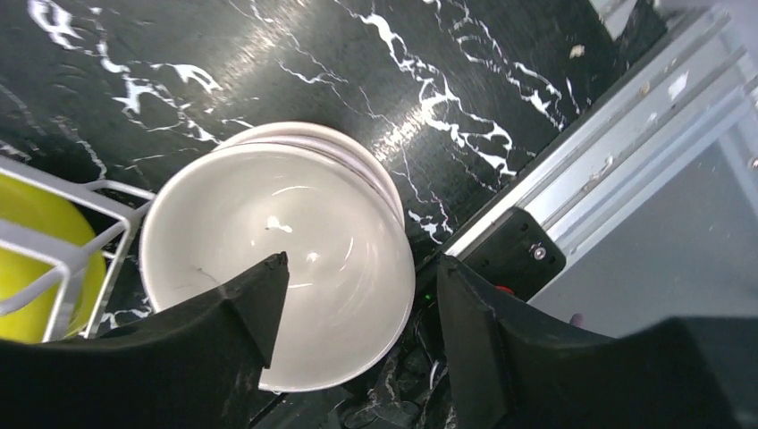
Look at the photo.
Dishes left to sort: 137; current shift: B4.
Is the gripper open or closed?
Open
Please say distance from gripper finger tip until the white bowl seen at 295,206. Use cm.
7.6 centimetres
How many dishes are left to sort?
There are 137 dishes left to sort.
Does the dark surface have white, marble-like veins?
Yes, the dark surface has white veins running across it.
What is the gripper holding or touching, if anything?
Nothing clearly held; it is at a white bowl
